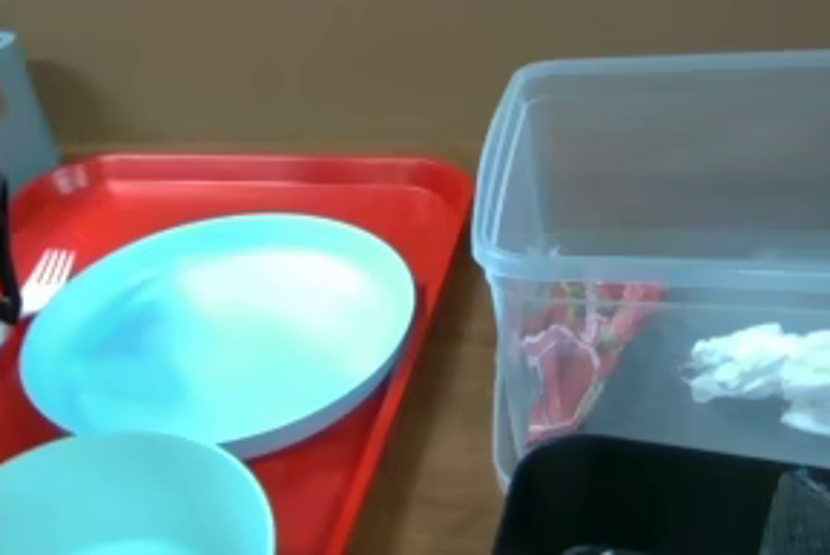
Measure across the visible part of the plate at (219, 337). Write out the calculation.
True span ≈ 18.0 cm
Edges: (27, 336), (403, 336)
Span in pixels = 403 − 27 = 376 px
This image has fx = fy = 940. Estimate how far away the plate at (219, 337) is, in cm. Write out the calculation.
Distance from the camera = focal length × true span ÷ span in pixels = 940 × 18.0 ÷ 376 = 45.0 cm
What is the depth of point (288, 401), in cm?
40.0
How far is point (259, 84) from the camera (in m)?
0.642
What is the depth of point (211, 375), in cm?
42.6
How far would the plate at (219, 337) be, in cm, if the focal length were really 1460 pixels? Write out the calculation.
Distance from the camera = focal length × true span ÷ span in pixels = 1460 × 18.0 ÷ 376 = 69.9 cm
